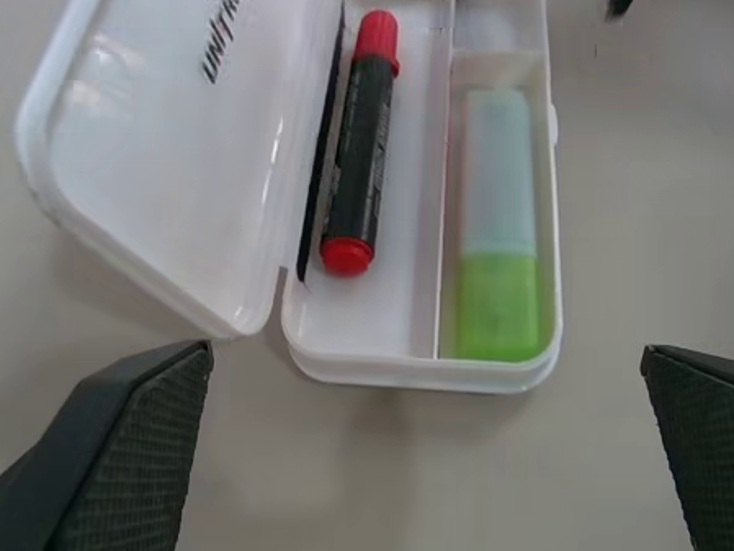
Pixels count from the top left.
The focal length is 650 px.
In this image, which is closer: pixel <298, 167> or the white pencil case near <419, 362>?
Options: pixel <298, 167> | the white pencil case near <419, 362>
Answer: the white pencil case near <419, 362>
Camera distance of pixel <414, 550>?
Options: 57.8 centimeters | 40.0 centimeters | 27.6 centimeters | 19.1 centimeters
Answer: 19.1 centimeters
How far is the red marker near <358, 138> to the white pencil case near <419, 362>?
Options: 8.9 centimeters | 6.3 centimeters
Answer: 8.9 centimeters
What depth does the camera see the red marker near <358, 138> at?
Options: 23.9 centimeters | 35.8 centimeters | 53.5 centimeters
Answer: 23.9 centimeters
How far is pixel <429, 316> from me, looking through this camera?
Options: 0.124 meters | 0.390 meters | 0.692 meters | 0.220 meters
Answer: 0.220 meters
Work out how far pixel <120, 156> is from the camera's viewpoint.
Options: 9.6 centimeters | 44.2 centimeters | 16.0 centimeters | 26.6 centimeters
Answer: 16.0 centimeters
